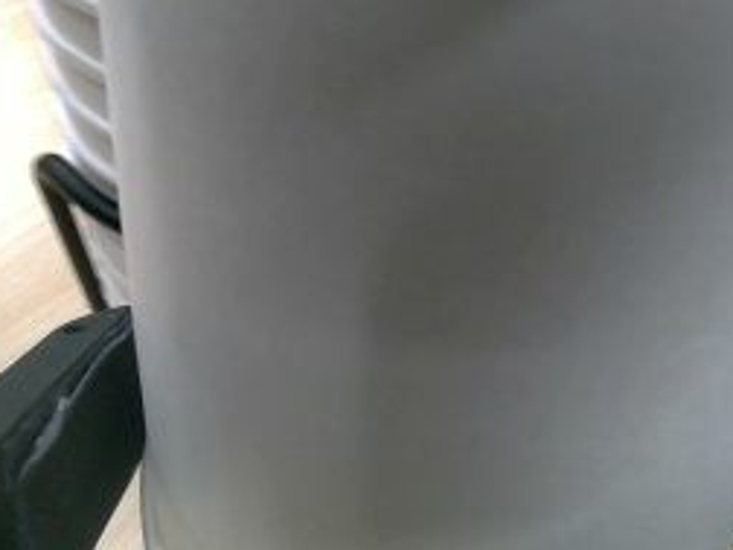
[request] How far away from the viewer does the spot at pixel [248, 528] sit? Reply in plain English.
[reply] That's 6.5 centimetres.
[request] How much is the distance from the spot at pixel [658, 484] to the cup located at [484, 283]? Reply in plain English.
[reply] About 2.9 centimetres, straight-line.
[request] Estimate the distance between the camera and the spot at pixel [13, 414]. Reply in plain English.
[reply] About 6.2 centimetres from the camera.
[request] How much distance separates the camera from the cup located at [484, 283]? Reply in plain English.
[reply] The camera is 4.7 centimetres from the cup located at [484, 283].
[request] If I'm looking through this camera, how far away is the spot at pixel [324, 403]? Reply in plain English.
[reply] Close to 5.5 centimetres.
